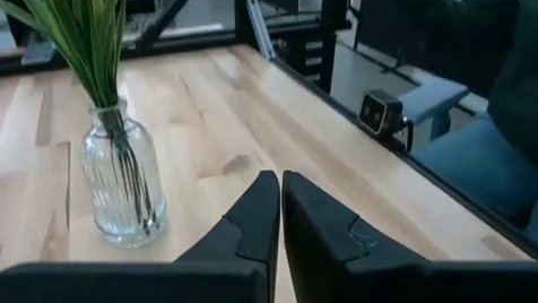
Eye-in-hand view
### Does the vase at pixel (120, 164) measure less than 25 millimeters from side to side? Answer yes or no.
no

### Distance of the vase at pixel (120, 164) from the lens in millimetres? A rough figure will do.
288

